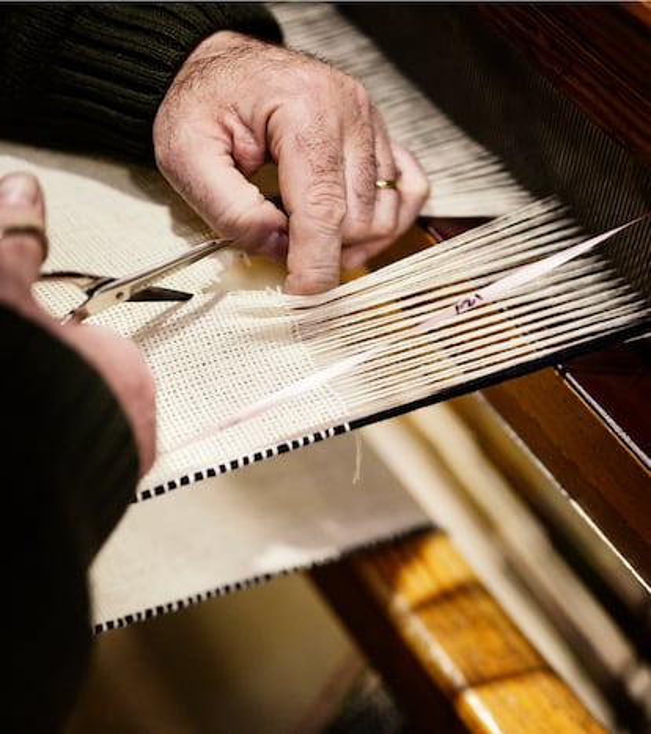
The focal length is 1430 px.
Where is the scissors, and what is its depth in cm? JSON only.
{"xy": [129, 283], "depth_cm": 63.2}
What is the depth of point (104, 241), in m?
0.709
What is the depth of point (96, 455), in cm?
53.4
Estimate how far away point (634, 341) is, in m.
0.677
